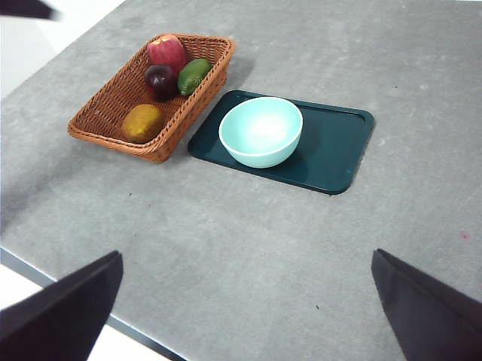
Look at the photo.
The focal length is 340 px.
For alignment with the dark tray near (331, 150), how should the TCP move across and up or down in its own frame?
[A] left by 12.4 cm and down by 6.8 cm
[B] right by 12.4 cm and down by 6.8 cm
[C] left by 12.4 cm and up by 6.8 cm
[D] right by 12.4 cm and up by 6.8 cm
[B] right by 12.4 cm and down by 6.8 cm
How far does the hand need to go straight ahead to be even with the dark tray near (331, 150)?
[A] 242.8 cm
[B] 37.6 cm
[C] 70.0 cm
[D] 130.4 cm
[B] 37.6 cm
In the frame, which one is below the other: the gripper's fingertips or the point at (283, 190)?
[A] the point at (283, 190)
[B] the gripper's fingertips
[B] the gripper's fingertips
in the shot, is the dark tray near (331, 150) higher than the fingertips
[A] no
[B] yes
[B] yes
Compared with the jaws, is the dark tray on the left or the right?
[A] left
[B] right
[B] right
